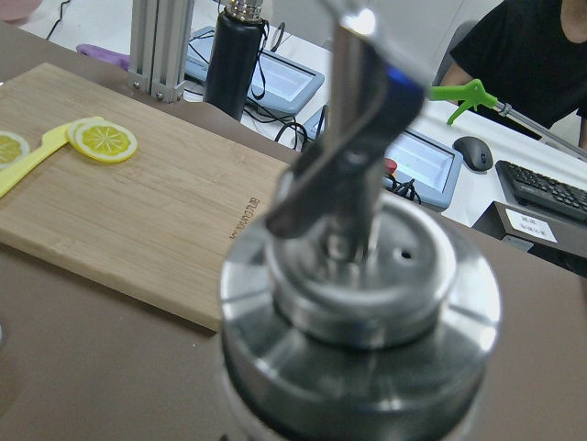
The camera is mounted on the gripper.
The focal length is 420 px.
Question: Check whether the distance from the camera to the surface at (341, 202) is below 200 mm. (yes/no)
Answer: Yes.

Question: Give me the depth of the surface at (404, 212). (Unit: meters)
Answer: 0.135 m.

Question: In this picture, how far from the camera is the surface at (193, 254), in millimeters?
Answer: 375 mm.

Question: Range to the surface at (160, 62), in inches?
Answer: 20.5 in.

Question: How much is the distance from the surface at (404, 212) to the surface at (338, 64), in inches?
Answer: 2.3 in.

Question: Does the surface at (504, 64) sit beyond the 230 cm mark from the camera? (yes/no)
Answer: No.

